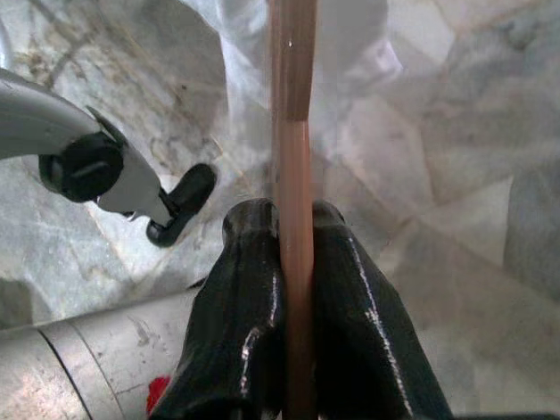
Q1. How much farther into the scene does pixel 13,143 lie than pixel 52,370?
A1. approx. 5.8 inches

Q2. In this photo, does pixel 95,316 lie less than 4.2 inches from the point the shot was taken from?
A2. no

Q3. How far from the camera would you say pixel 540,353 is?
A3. approx. 24.4 inches

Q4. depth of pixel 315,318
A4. approx. 2.4 inches

